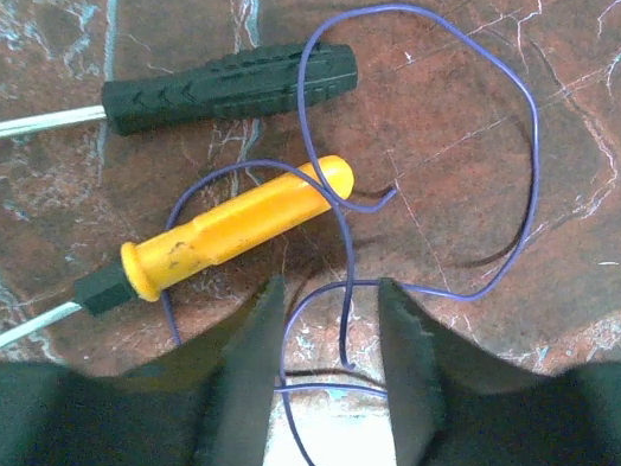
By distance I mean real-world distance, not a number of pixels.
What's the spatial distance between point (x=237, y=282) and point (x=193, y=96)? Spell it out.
six centimetres
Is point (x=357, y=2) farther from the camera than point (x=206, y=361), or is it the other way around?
point (x=357, y=2)
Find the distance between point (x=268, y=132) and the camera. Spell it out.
fifteen centimetres
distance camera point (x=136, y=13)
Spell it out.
fourteen centimetres
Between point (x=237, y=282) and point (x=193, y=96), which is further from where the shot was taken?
point (x=237, y=282)
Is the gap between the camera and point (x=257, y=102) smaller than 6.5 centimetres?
no
